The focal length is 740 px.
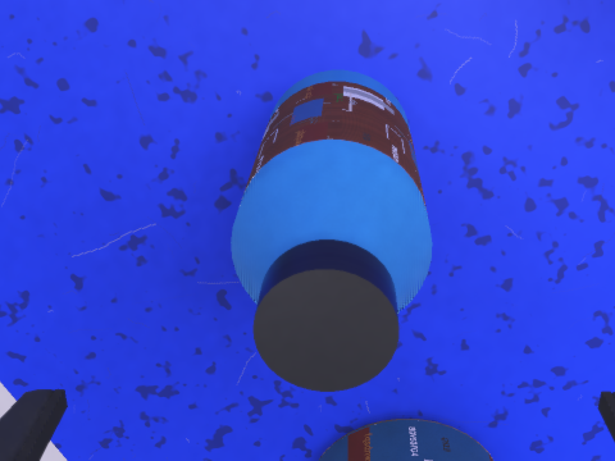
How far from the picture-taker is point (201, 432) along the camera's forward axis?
12.62 inches

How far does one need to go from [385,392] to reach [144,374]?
9.9cm

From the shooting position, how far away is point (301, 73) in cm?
25.0

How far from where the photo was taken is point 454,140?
256 mm

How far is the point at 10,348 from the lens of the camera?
1.006ft

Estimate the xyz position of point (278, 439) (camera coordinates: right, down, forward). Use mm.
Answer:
(-12, 90, 320)

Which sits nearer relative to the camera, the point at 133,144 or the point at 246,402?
the point at 133,144

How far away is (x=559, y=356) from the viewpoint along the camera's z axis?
0.962 feet

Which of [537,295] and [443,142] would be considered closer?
[443,142]

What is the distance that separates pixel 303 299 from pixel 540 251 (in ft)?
0.50

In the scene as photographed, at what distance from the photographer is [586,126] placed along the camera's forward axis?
0.825ft

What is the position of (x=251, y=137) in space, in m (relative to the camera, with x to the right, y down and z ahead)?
(-0.019, -0.032, 0.261)

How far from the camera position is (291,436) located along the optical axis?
1.046 ft

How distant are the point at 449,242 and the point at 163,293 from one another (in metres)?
0.11

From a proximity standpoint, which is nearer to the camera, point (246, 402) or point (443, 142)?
point (443, 142)

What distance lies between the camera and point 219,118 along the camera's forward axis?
25.8 cm

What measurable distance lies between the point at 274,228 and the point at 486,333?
5.96 inches
